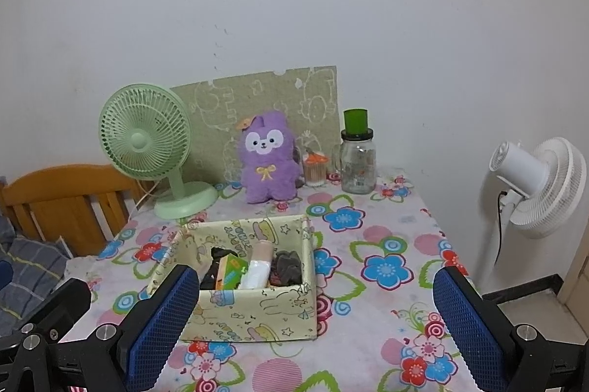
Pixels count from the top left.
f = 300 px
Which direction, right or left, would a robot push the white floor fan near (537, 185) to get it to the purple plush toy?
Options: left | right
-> left
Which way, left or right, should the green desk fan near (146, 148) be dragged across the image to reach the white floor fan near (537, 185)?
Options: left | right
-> right
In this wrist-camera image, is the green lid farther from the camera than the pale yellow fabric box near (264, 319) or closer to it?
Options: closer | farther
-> farther
